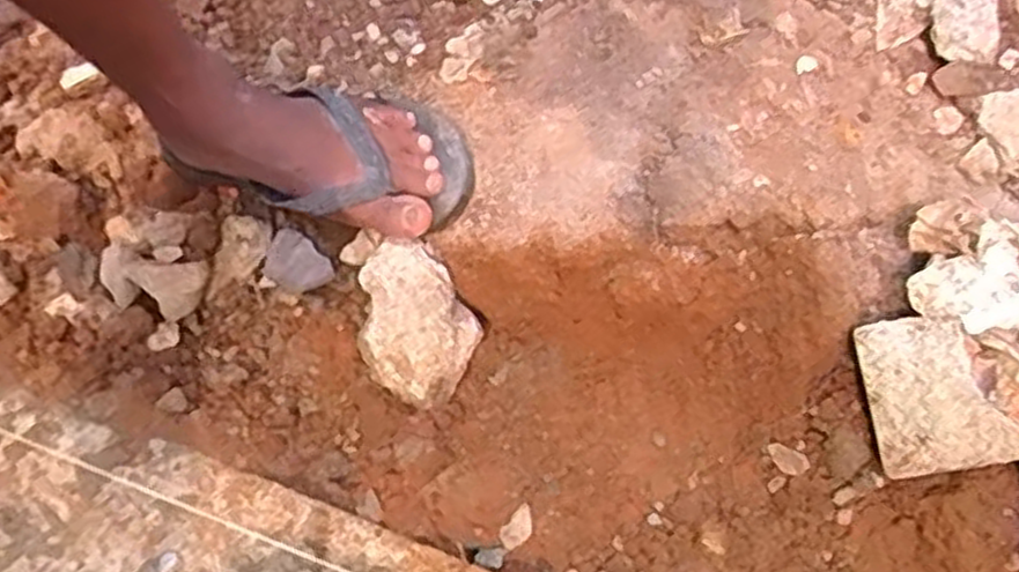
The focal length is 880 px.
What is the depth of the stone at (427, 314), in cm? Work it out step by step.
Endpoints: (420, 242), (420, 408)
True span ≈ 12.6 cm
Span in pixels = 408 − 242 = 166 px
Depth = focal length × true span / span in pixels = 880 × 12.6 / 166 = 66.8 cm
